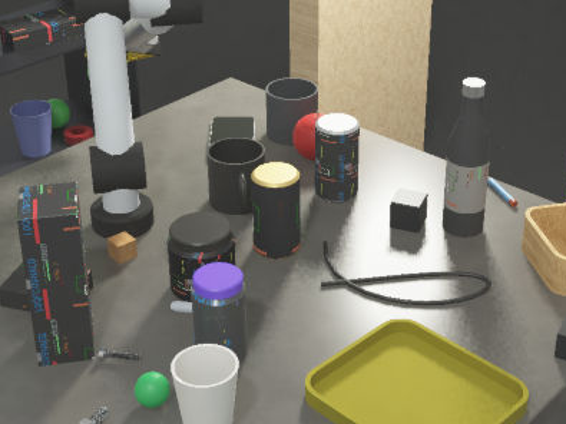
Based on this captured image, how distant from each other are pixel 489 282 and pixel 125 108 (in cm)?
55.3

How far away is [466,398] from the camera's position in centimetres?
124.4

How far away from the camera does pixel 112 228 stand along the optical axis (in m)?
1.532

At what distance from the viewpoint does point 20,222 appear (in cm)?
120.7

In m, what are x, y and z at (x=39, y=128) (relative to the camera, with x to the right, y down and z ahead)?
(-0.522, -0.180, 2.325)

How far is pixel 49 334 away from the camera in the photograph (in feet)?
4.234

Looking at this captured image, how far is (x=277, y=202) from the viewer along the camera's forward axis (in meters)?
1.446

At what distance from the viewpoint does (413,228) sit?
1.548 meters

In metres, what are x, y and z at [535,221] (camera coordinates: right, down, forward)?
(0.356, 0.013, 1.507)

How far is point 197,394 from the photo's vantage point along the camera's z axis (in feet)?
3.739

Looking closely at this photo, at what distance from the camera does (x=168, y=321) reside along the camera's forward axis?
1383 mm

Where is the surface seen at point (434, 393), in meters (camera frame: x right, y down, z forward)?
(0.176, 0.209, 1.254)

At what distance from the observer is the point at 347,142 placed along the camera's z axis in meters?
1.572

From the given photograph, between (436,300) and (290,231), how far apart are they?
0.221 metres
